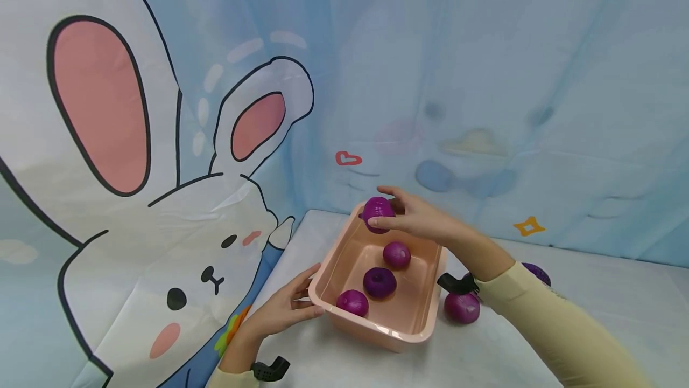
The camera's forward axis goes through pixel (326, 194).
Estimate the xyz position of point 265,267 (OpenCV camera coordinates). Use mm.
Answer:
(-167, 222, 722)

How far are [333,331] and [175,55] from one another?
646 mm

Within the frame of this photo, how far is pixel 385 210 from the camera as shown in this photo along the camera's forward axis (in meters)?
0.469

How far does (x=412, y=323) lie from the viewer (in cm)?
60.0

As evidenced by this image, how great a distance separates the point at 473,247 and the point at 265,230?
0.483 metres

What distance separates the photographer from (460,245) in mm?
368

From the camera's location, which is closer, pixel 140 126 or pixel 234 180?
pixel 140 126

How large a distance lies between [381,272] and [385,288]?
4.1 centimetres

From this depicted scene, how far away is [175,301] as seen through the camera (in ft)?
1.415

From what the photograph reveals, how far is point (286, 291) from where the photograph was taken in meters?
0.506

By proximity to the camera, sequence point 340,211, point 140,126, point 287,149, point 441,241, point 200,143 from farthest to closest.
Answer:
1. point 340,211
2. point 287,149
3. point 200,143
4. point 441,241
5. point 140,126

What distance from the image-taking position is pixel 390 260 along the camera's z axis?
2.192ft

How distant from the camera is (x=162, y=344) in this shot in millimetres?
400

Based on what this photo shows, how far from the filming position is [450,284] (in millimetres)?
428

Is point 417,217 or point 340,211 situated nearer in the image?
point 417,217

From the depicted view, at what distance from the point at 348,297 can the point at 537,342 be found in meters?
0.344

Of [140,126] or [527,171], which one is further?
[527,171]

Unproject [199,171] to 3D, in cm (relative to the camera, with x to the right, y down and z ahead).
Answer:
(-20.8, -4.1, 43.2)

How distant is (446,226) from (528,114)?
29.5 cm

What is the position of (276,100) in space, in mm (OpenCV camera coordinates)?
(-108, -225, 572)

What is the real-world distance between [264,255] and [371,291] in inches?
11.82

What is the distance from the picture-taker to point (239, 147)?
0.525m

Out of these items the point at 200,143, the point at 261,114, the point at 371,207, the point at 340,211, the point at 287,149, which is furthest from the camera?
the point at 340,211
